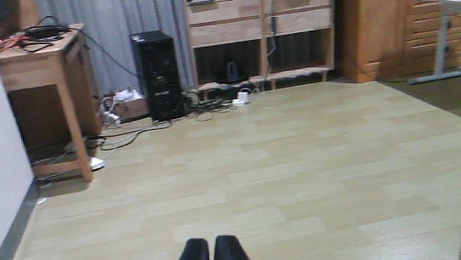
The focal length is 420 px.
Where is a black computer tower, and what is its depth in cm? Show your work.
Pixel: (158, 74)
Edge pixels: (139, 79), (178, 72)
Apparent span = √((178 − 139)² + (79 − 72)²) = 40 px
True span ≈ 29.7 cm
Distance from the camera = focal length × true span / apparent span = 420 × 29.7 / 40 = 311.9 cm
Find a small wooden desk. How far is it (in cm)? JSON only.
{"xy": [42, 52], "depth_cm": 204.6}
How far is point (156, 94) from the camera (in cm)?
305.1
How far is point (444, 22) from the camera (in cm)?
313.3
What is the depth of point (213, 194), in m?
2.06
